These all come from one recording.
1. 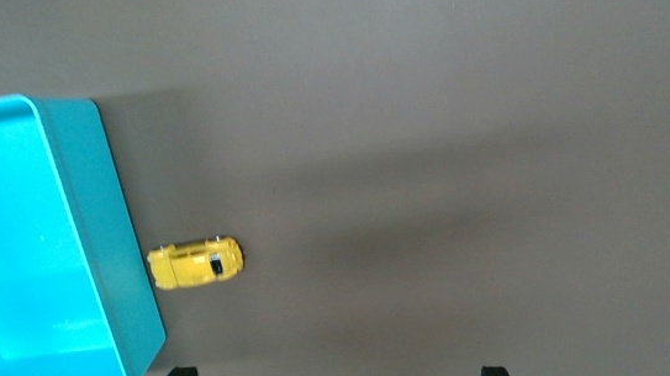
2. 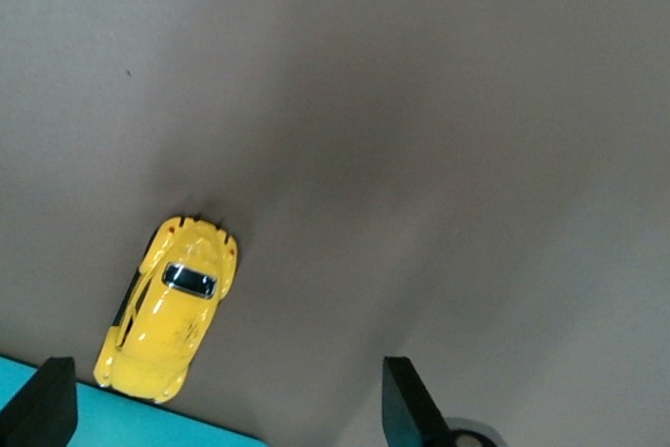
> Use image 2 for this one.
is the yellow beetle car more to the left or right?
left
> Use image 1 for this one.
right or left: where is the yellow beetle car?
left
